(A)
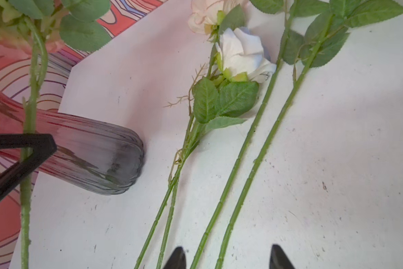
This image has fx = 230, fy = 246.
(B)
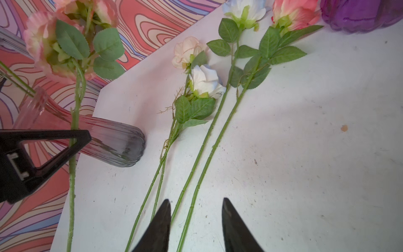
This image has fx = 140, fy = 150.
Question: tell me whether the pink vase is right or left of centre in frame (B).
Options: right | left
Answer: left

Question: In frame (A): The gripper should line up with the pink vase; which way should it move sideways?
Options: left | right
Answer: left

